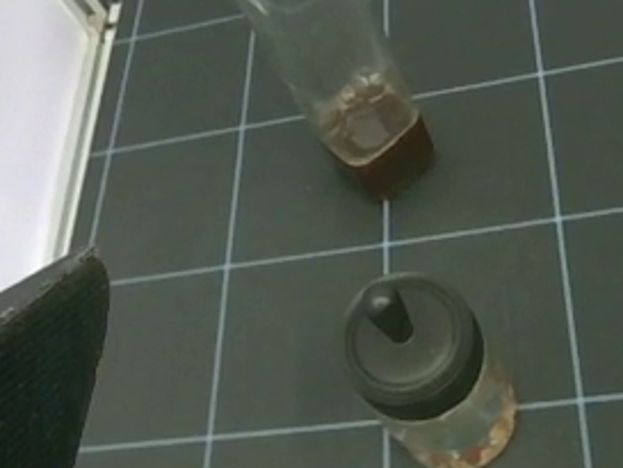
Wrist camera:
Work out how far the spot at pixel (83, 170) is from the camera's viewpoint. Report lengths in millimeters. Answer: about 661mm
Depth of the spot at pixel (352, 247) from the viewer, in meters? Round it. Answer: about 0.55m
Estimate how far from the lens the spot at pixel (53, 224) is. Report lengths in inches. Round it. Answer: about 25in
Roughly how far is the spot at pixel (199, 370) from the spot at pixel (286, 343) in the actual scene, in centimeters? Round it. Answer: about 5cm
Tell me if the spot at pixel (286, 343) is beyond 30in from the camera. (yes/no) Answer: no
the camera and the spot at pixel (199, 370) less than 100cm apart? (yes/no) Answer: yes
